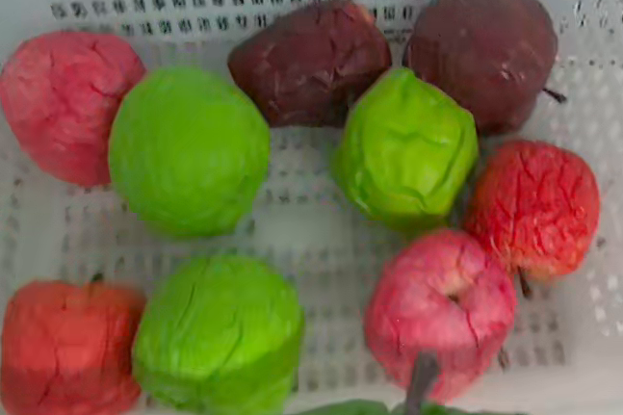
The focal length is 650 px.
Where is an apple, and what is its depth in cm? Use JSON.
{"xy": [440, 307], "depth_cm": 25.8}
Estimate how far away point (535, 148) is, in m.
0.296
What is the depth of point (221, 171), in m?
0.286
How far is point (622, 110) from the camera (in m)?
0.303
